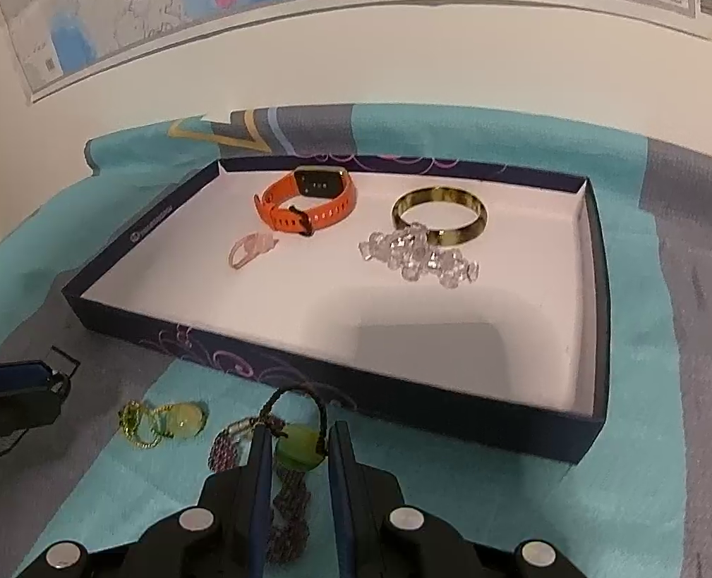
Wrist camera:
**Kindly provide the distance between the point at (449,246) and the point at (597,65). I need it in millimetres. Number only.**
202

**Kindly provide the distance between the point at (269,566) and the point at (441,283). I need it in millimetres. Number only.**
162

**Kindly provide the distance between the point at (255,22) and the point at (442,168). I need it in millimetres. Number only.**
245

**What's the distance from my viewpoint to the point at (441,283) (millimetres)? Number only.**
230

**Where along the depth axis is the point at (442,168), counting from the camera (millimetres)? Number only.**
288

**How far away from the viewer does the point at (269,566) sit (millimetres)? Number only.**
127

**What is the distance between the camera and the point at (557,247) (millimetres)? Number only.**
243

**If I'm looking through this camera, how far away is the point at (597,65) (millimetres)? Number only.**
265

